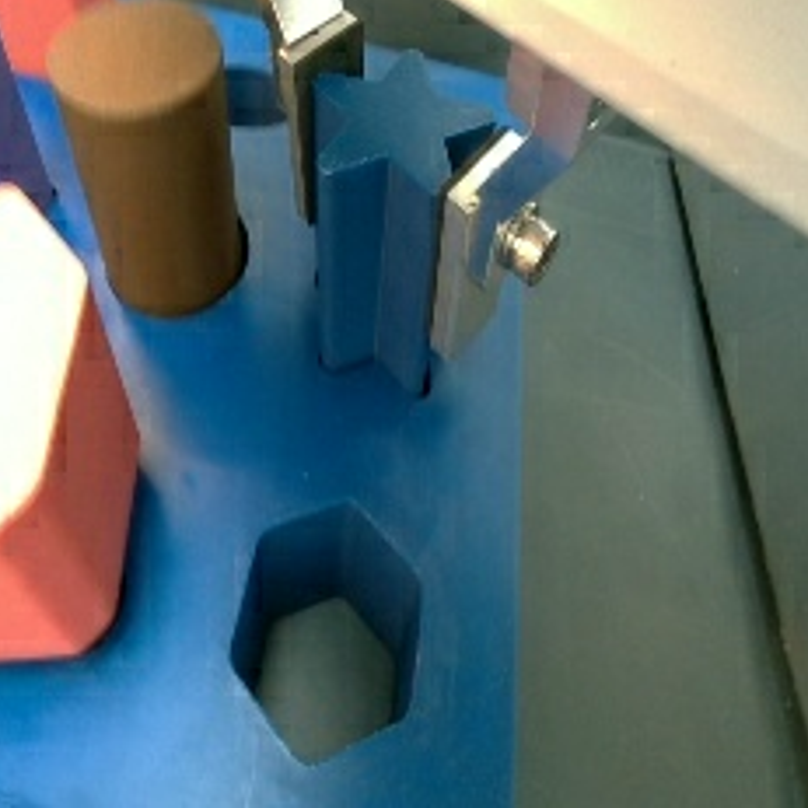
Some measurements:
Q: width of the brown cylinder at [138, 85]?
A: Roughly 35 millimetres
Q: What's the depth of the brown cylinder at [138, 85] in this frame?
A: Roughly 124 millimetres
